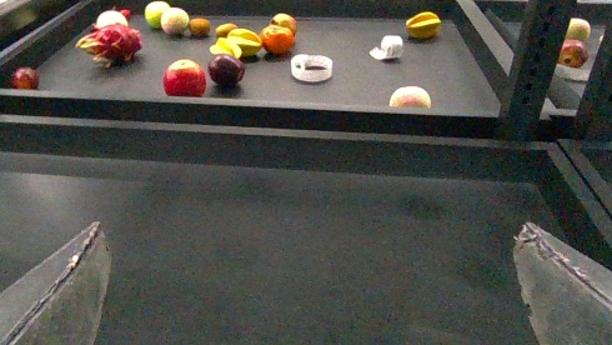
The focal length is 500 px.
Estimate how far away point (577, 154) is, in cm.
78.9
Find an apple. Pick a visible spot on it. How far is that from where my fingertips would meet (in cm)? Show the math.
Where the fingertips would meet: pixel (299, 235), depth ≈ 10.0 cm
Apple: pixel (182, 79), depth ≈ 107.1 cm
Ahead = object depth - fingertip depth = 107.1 - 10.0 = 97.1 cm
Right of the fingertips ≈ -17.5 cm
Down from the fingertips ≈ -11.8 cm
Straight-line distance = sqrt(ahead^2 + right^2 + down^2) = sqrt(97.1^2 + (-17.5)^2 + (-11.8)^2) = 99.4 cm
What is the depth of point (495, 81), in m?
1.107
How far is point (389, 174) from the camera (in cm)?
85.0
